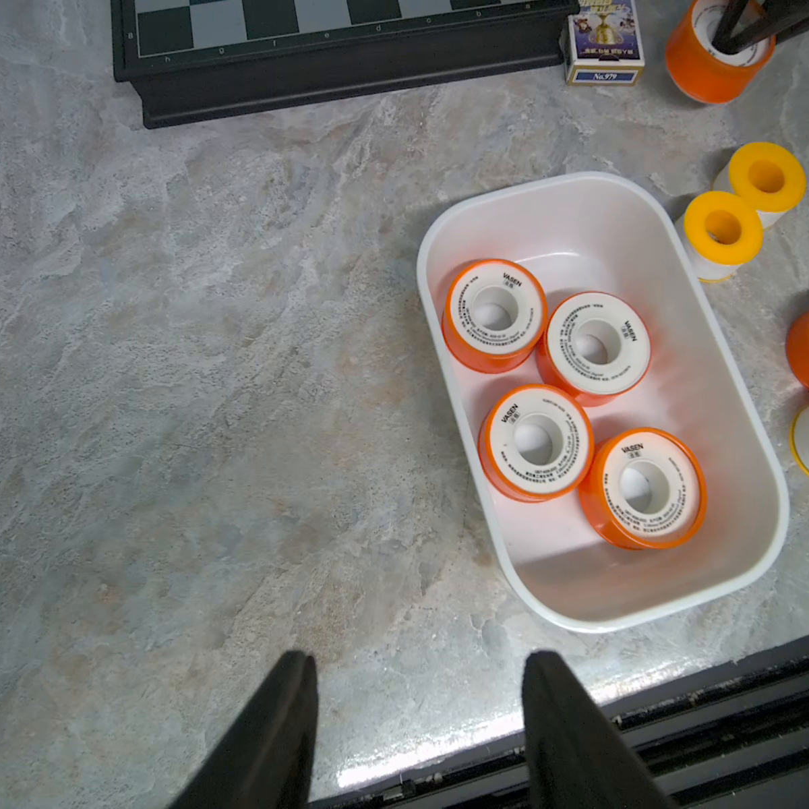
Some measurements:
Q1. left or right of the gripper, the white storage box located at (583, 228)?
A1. Right

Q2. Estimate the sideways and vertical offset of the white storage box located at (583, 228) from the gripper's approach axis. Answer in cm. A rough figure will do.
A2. 12 cm right and 5 cm up

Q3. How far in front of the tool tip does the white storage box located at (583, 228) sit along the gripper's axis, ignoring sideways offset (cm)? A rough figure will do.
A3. 28 cm

